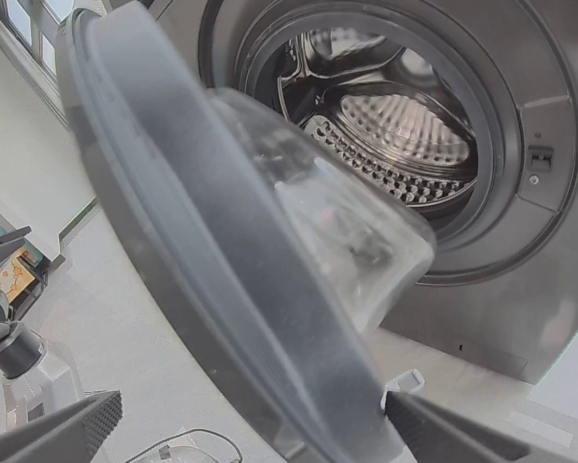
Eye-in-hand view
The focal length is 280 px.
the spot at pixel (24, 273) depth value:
70.4in
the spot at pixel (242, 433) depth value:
21.7in
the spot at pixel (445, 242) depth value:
12.8in
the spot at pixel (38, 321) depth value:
61.7in
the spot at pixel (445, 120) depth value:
19.7in
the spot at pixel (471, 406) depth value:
16.7in
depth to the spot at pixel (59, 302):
63.3in
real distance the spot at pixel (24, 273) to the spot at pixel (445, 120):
115.8in
